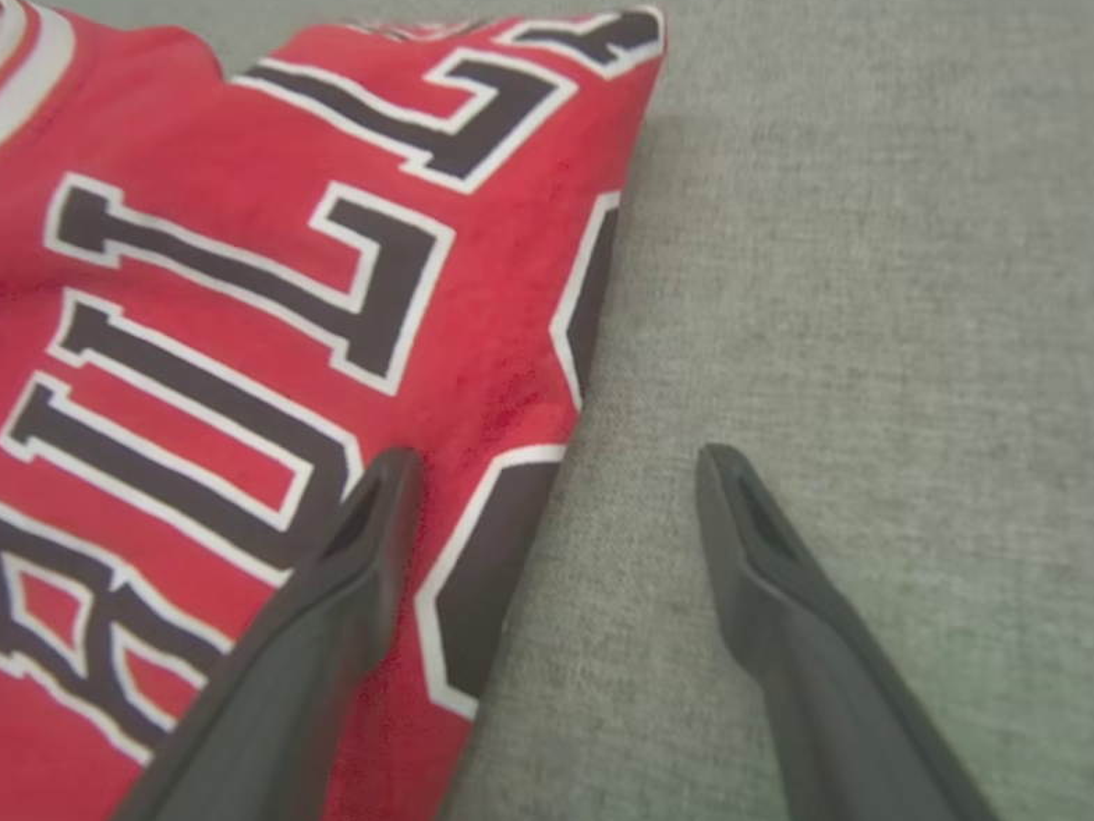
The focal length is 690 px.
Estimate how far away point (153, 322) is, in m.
0.109
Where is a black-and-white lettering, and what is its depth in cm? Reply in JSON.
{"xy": [10, 547], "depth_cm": 10.2}
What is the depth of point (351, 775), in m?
0.088
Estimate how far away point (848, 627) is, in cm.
7.4
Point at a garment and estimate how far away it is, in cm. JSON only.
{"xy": [121, 282], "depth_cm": 11.0}
